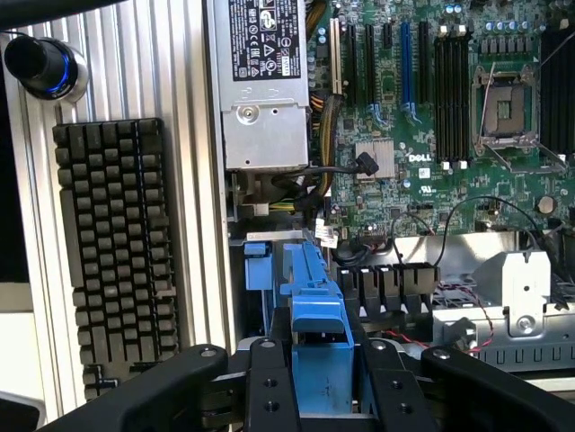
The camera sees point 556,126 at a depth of 16 inches.
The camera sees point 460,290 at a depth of 16 inches.
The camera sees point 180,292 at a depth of 17 inches.
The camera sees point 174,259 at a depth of 17 inches.
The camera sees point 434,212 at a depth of 17 inches.
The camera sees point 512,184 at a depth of 17 inches.
